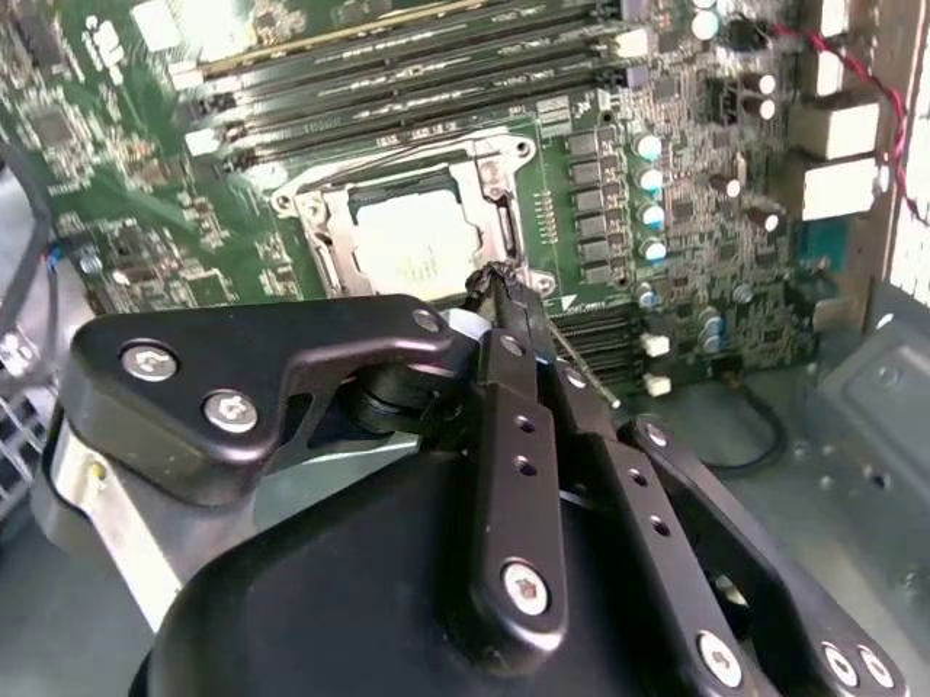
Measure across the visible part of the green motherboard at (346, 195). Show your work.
Actual size ≈ 28.1 cm
Edge pixels: (51, 195), (767, 195)
Size in pixels = 767 - 51 = 716 px
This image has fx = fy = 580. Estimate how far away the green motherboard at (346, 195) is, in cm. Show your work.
Distance = focal length * actual size / size in pixels = 580 * 28.1 / 716 = 22.8 cm
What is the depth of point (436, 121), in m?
0.209
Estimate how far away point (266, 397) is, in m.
0.078
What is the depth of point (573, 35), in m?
0.195
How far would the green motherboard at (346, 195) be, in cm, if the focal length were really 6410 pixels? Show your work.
Distance = focal length * actual size / size in pixels = 6410 * 28.1 / 716 = 251.6 cm
